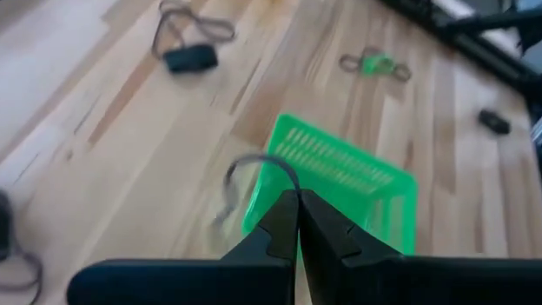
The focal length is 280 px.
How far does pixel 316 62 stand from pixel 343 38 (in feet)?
0.26

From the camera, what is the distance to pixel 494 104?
49.7 centimetres

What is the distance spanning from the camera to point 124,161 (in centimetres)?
23.9

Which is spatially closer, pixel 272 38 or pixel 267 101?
pixel 267 101

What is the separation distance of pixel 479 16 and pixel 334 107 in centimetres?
34.9

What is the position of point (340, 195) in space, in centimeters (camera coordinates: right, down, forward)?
(7.4, 4.6, 30.0)

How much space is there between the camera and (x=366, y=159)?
0.27 meters

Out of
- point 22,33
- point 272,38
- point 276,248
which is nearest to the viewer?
point 276,248

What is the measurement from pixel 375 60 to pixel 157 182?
0.34 meters

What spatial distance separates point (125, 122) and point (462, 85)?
52.5 cm

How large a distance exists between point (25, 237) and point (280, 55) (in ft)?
0.99

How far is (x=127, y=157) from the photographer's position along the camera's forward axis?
241mm

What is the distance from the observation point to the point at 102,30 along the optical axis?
0.28m

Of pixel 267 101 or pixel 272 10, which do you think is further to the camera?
pixel 272 10

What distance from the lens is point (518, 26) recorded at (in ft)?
1.49

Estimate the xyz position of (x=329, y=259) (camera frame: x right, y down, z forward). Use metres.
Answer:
(0.014, 0.025, 0.065)

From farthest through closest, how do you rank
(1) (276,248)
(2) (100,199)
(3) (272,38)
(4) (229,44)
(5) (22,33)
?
(3) (272,38)
(4) (229,44)
(5) (22,33)
(2) (100,199)
(1) (276,248)

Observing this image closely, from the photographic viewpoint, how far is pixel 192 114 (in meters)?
0.28

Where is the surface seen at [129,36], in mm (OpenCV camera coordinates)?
(-144, -119, 287)

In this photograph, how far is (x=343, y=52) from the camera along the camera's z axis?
1.314ft

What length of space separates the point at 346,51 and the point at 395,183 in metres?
0.22

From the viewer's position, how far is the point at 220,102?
29.5cm
